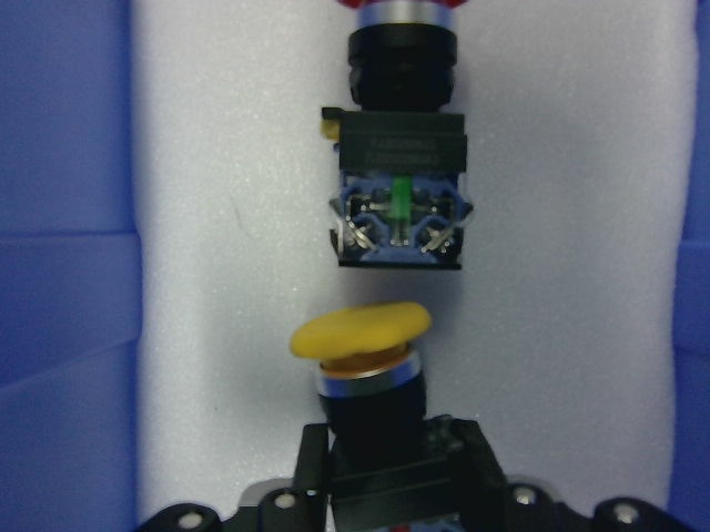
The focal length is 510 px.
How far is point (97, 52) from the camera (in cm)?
14.0
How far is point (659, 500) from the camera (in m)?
0.166
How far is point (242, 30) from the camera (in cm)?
15.6
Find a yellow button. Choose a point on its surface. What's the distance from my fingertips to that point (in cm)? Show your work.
Where the fingertips would meet: at (397, 452), depth ≈ 16.0 cm
Yellow button: at (351, 331), depth ≈ 13.3 cm
Ahead = object depth - fingertip depth = 13.3 - 16.0 = -2.7 cm
Right of the fingertips ≈ -1.4 cm
Down from the fingertips ≈ -4.1 cm
Distance = sqrt(ahead^2 + right^2 + down^2) = sqrt((-2.7)^2 + (-1.4)^2 + (-4.1)^2) = 5.1 cm
